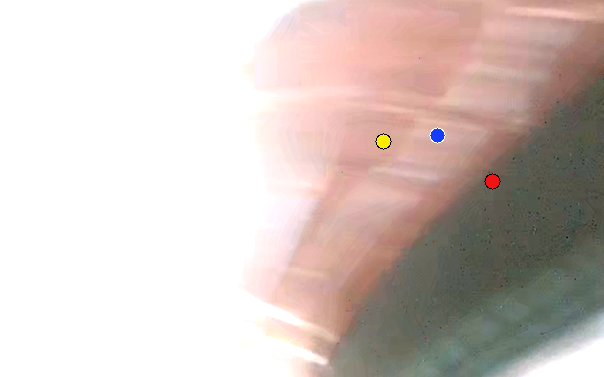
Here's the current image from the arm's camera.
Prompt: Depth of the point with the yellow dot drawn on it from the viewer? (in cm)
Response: 7.6

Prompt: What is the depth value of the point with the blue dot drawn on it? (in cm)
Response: 7.3

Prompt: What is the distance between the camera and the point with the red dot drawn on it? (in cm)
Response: 7.3

